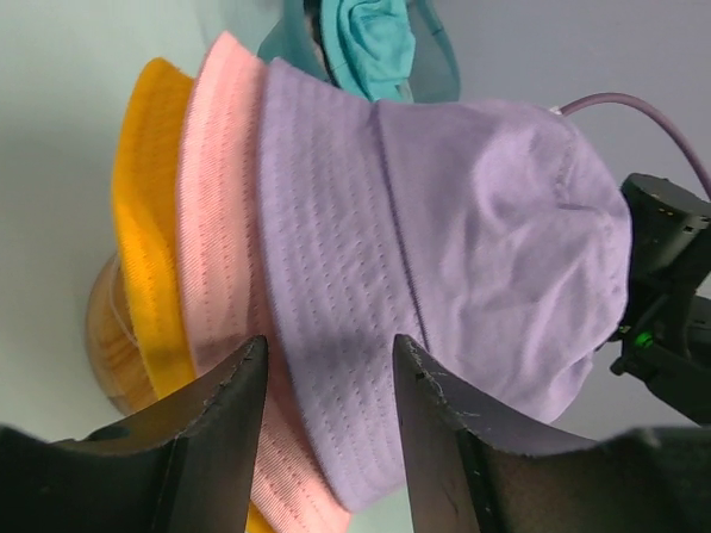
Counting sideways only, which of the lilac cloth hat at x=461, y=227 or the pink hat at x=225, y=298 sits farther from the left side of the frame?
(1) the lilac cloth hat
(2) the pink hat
1
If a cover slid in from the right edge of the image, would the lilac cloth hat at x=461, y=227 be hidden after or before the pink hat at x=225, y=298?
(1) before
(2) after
1
